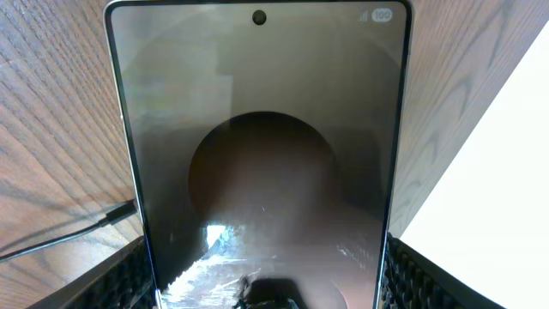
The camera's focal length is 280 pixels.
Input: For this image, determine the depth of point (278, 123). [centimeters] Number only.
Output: 7.7
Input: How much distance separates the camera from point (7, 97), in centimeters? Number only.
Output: 14.9
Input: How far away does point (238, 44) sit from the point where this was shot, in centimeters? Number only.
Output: 7.0
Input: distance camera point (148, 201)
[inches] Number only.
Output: 3.3
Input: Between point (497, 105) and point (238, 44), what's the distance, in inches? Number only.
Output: 19.4
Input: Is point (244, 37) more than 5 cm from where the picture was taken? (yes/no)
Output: Yes
